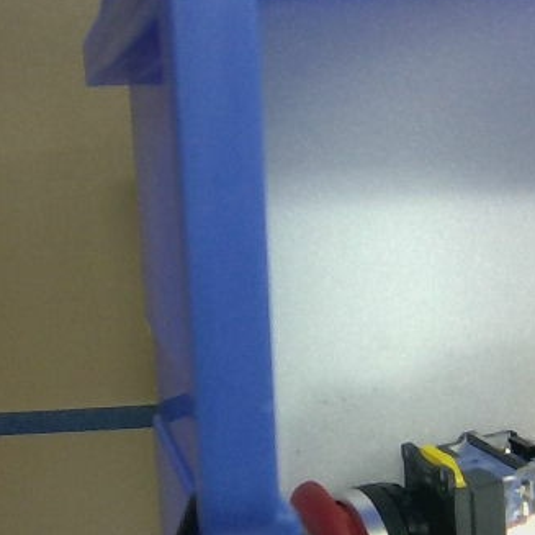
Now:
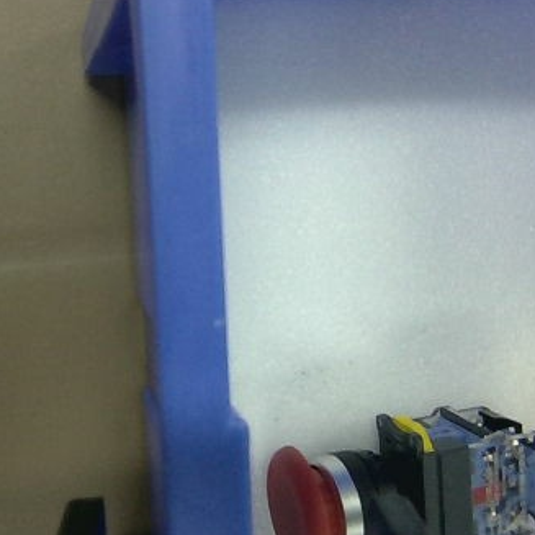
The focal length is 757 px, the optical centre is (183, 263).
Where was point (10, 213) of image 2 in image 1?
out of view
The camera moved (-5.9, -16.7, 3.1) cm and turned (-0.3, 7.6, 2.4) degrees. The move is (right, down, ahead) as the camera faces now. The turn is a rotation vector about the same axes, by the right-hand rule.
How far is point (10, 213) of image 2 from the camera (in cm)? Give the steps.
In image 1: out of view, so can't triangulate
Depth ≈ 24.0 cm
